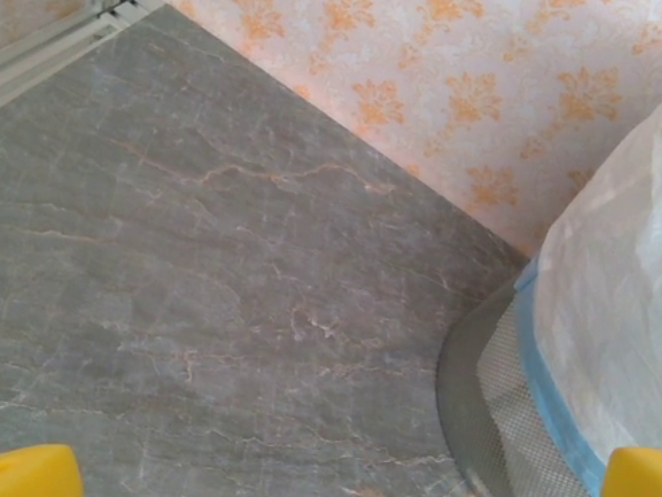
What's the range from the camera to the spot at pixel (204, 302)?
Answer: About 14.9 inches
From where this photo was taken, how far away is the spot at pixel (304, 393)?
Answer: About 14.7 inches
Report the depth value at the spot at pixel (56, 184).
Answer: About 15.0 inches
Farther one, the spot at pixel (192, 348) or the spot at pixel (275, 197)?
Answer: The spot at pixel (275, 197)
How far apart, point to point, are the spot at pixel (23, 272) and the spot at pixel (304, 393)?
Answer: About 8.0 inches
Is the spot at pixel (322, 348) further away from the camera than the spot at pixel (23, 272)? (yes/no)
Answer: Yes
